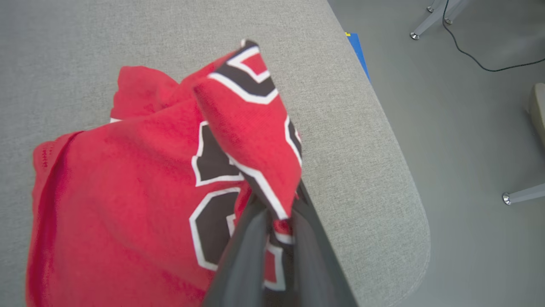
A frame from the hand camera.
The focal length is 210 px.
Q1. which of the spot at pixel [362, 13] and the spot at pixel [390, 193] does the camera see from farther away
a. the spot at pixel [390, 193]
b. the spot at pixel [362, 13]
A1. b

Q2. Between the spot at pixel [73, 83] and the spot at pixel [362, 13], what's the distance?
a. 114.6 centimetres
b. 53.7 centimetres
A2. a

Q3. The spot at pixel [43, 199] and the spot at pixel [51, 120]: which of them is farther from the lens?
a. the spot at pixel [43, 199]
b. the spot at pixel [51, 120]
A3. b

